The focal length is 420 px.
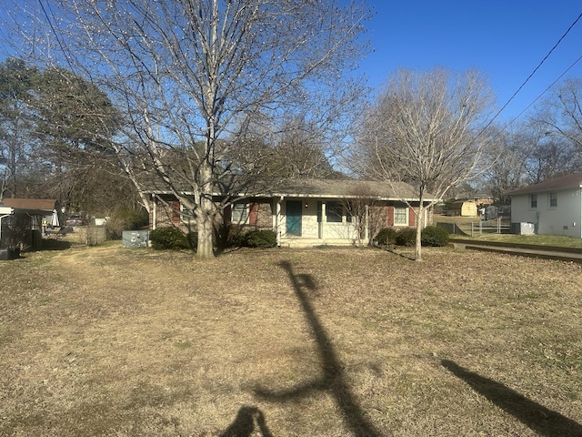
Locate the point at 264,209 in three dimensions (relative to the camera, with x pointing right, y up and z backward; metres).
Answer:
(-1.25, 0.40, -19.72)

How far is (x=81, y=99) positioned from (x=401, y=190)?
50.7 ft

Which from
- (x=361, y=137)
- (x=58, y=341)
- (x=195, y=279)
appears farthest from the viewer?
(x=361, y=137)

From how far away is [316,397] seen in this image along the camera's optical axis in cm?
390

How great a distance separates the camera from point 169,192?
17.2 meters

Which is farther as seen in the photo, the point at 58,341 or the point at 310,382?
the point at 58,341

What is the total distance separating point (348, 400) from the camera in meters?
3.84

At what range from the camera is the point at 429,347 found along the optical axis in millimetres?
5289

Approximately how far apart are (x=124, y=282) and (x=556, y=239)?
2143cm

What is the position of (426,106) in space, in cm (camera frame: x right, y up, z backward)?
(478, 394, -1497)

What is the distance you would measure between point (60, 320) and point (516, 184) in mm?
49341

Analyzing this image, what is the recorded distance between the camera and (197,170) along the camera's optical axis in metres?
12.7

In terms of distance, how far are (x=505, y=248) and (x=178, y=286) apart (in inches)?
601

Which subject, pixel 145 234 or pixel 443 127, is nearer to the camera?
pixel 443 127

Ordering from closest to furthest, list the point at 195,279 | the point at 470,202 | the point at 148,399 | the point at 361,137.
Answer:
the point at 148,399, the point at 195,279, the point at 361,137, the point at 470,202

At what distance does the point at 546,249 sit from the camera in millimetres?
17109

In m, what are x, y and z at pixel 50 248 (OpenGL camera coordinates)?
(-11.35, -1.39, -19.97)

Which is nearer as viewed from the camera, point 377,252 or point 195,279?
point 195,279

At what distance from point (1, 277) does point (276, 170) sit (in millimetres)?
8393

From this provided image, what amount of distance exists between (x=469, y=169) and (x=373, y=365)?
1073cm

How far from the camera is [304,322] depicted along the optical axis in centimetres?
641

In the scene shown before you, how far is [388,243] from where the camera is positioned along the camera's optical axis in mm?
19719

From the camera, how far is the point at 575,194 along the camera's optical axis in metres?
23.5
